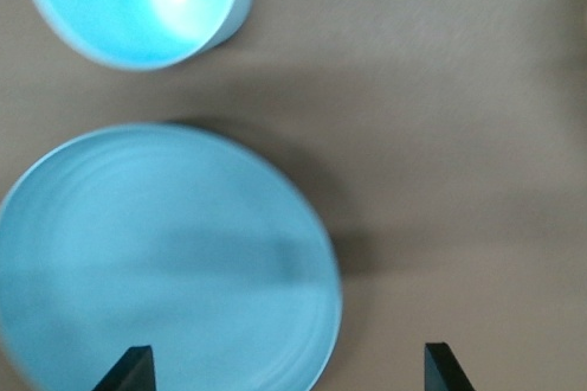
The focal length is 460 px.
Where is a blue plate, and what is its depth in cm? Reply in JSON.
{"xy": [156, 235], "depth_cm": 27.3}
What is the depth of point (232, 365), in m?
0.29
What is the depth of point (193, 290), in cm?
28.2
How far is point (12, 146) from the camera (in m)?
0.26
